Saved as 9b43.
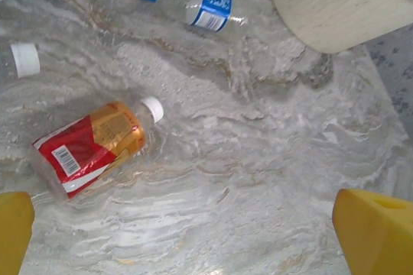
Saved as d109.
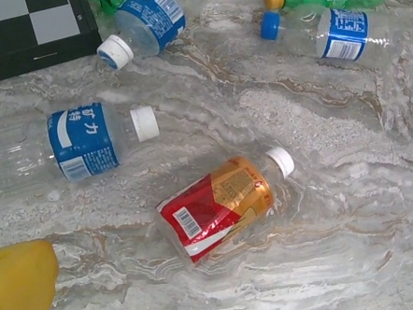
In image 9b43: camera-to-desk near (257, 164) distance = 41 centimeters
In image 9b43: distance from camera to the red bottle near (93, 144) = 26 centimeters
